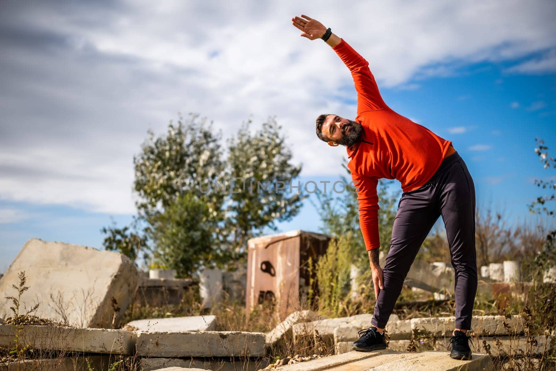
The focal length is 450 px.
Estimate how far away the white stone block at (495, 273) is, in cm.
787.9
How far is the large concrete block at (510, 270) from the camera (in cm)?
728.5
